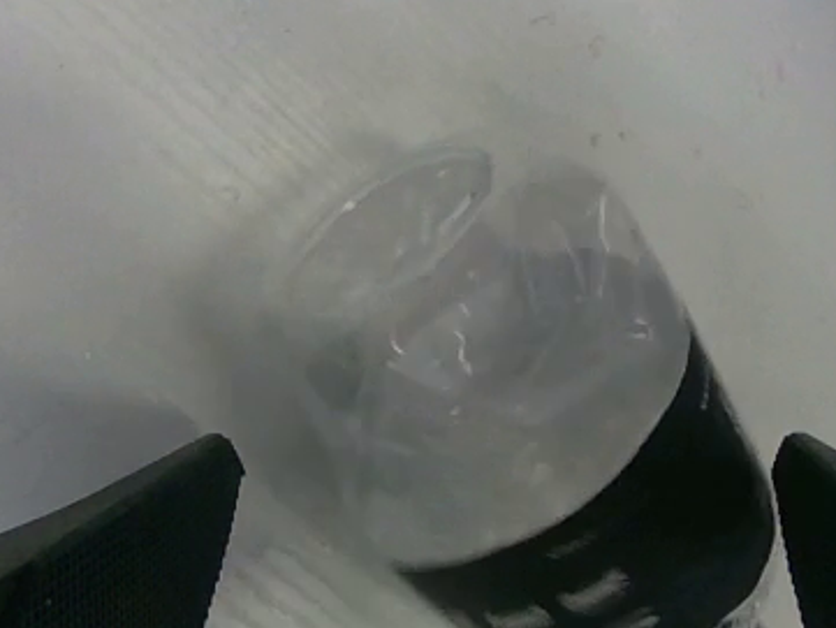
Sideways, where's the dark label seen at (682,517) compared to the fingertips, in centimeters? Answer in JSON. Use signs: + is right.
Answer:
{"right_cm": 3}
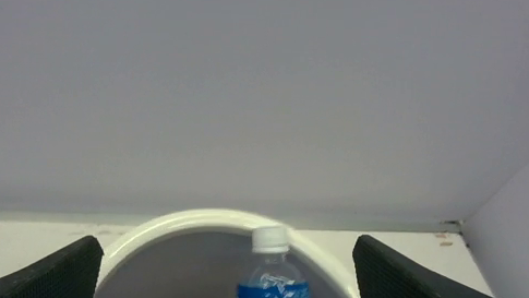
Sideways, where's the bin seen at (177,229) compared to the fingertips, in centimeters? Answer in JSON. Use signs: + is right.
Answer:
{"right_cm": -5}
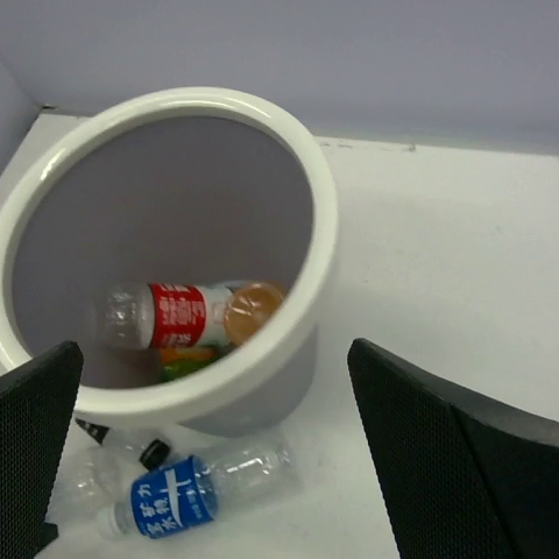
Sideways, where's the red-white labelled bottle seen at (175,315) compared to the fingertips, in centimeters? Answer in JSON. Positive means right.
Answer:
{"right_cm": -4}
